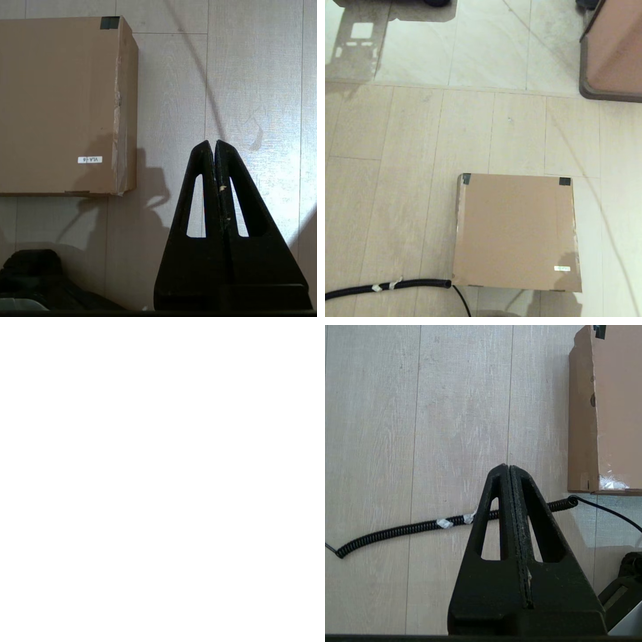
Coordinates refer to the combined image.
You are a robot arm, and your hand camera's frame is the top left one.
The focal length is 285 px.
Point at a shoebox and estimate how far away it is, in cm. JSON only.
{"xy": [23, 106], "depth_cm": 47.9}
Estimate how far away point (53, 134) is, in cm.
47.1
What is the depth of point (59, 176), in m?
0.460
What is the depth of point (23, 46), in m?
0.489
